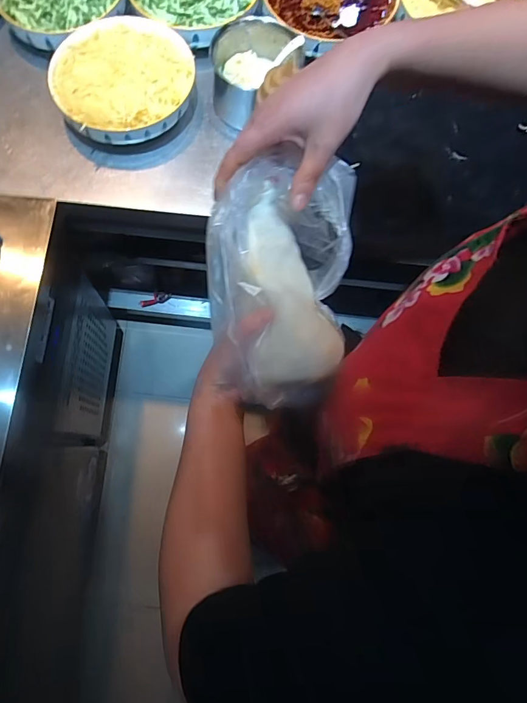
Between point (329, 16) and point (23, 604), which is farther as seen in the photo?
point (23, 604)

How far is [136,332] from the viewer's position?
138.7cm

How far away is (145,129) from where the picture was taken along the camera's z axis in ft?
1.96

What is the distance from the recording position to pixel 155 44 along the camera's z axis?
0.61m

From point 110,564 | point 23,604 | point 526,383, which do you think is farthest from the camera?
point 110,564

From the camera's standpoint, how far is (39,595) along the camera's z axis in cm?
92.1

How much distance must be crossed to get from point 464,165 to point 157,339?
1021mm

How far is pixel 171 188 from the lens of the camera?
0.65 meters

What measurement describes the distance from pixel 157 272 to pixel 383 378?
37.20 inches

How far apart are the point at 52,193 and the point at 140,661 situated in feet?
3.36

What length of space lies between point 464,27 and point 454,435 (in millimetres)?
339

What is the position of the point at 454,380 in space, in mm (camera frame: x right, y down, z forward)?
(90, 13, 231)

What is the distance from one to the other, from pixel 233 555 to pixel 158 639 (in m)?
0.90

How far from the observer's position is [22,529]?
96.8cm

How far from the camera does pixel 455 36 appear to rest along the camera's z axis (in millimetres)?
353

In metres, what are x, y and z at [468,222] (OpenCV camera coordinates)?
(0.290, -0.195, 0.680)

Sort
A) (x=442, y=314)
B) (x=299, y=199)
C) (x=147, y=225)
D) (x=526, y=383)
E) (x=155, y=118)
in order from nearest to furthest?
(x=526, y=383), (x=442, y=314), (x=299, y=199), (x=155, y=118), (x=147, y=225)

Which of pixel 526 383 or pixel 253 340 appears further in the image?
pixel 253 340

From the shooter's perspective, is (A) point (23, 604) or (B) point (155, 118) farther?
(A) point (23, 604)

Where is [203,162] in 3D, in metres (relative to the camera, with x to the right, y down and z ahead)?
(-0.106, -0.312, 0.661)

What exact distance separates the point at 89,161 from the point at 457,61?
528 millimetres

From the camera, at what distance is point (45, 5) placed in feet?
2.00

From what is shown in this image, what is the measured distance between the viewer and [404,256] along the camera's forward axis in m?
0.76
